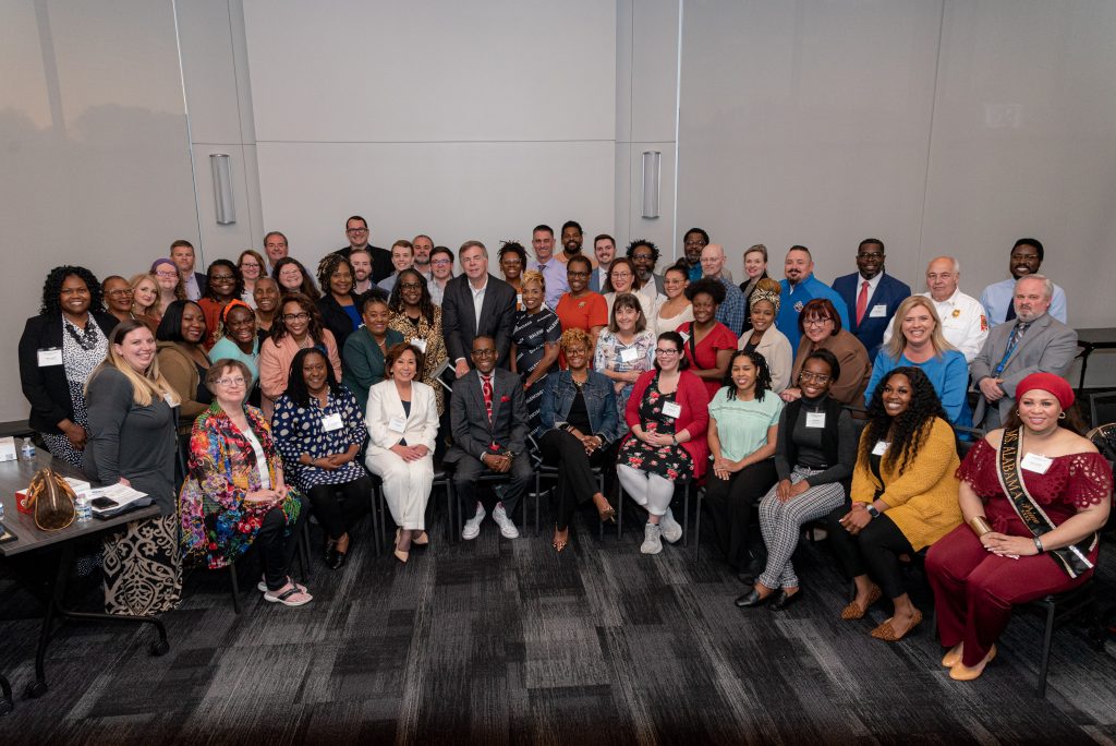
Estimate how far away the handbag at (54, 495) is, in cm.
265.2
